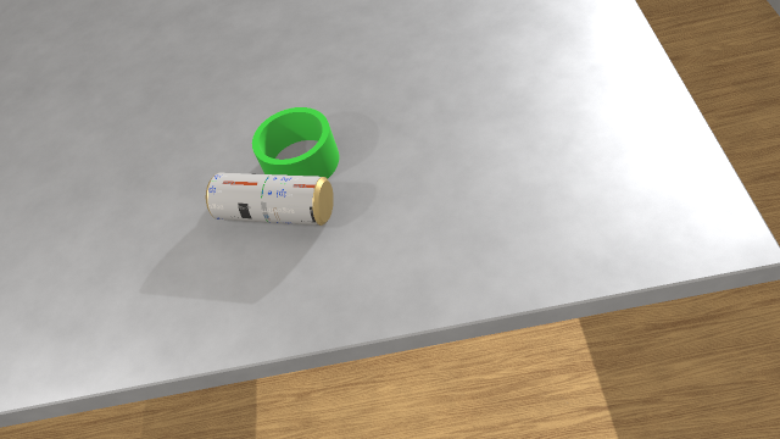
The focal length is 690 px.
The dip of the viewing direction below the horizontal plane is 50 deg.
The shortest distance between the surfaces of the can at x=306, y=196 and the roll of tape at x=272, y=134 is 0.5 centimetres.
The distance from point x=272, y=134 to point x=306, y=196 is 13.6 centimetres.
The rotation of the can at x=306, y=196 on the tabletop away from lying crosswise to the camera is 12 deg.
